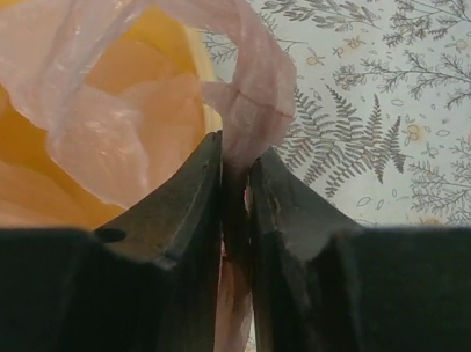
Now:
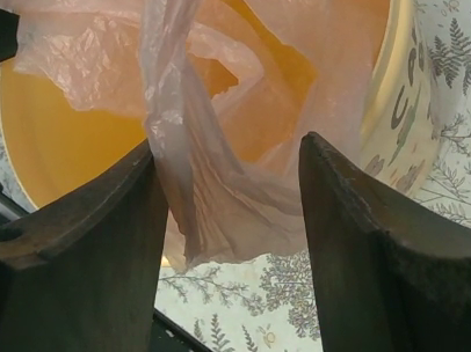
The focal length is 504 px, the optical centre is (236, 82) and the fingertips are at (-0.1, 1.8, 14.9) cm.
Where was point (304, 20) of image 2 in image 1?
[122, 170]
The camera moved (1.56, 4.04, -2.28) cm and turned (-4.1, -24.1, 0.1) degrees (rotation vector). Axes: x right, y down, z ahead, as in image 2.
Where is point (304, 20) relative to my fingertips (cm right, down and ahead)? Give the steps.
Same point in image 1: (122, 170)
Lens distortion: small
Corrected for the turn = (122, 170) rotated by (4.1, 24.1, -0.1) degrees = (337, 132)
Disparity in y = 132 - 20 = 112 px
Pixels from centre = 132 - 82 = 50 px
Depth = (focal length × move down - pixels from centre × move ahead) / disparity = (504 × 4.04 - 50 × (-2.28)) / 112 = (2036.16 - (-114)) / 112 = 2150.16 / 112 = 19.2 cm
Right of the camera = (x - centre x) × depth / focal length = (304 - 236) × 19.2 / 504 = 2.6 cm
Down from the camera = (y - centre y) × depth / focal length = (20 - 82) × 19.2 / 504 = -2.4 cm
From the fingertips = (right, down, depth) - fingertips = (2.6, -2.4, 19.2) - (-0.1, 1.8, 14.9) = (2.7, -4.2, 4.3) cm
Is that point where the fingertips would close? no
